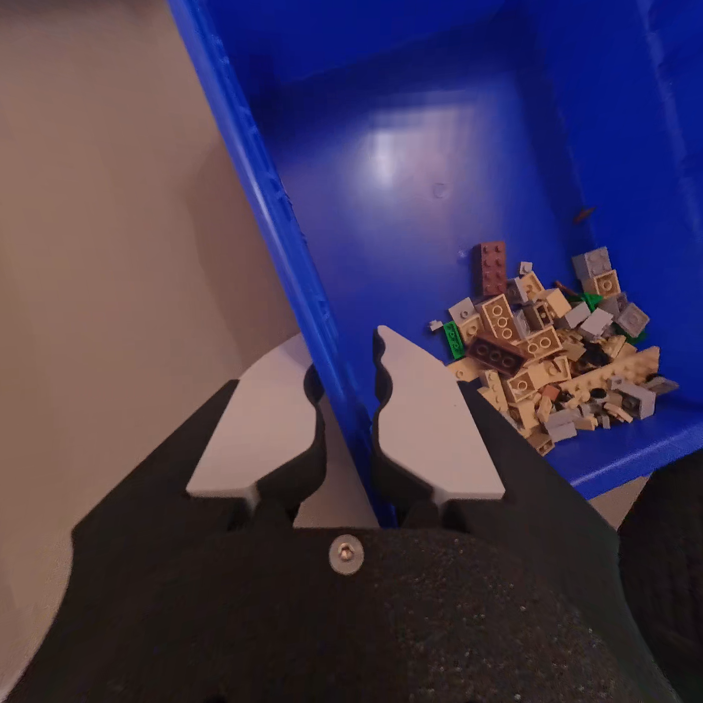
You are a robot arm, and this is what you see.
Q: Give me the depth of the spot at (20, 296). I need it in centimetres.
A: 16.8 cm
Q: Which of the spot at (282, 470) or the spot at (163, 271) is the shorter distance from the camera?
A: the spot at (282, 470)
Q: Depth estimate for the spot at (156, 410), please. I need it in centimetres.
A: 18.2 cm
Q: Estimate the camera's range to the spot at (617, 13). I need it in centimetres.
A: 14.9 cm
